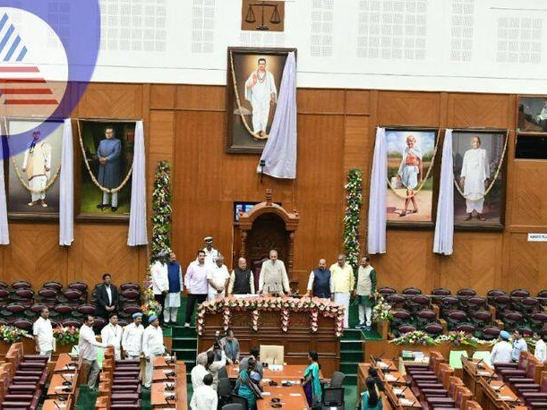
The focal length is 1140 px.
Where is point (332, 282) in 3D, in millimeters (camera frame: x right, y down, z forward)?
(1408, 1845, 27044)

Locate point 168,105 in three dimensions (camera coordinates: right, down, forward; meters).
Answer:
(-2.73, -2.60, 29.62)

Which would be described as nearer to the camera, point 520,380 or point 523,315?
point 520,380

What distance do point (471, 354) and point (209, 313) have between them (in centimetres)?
634

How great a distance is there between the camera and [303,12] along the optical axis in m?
29.7

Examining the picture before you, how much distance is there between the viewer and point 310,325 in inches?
990

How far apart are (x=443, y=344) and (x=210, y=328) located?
5521 mm

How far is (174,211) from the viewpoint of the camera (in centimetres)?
2981

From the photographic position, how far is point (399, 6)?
29.9 m

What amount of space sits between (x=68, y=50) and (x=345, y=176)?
7.90 m

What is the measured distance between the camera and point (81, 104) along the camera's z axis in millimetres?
29518

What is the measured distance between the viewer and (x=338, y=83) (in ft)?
98.0

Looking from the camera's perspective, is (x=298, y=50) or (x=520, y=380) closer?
(x=520, y=380)

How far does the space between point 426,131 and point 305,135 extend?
321cm

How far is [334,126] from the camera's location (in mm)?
29979

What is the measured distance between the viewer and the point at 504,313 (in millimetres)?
28492

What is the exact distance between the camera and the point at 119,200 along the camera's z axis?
97.6 ft

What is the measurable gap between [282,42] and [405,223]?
579cm

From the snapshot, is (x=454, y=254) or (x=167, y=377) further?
(x=454, y=254)

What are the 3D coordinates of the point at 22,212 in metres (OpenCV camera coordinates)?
(-6.52, 0.20, 29.65)

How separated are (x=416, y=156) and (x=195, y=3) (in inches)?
278
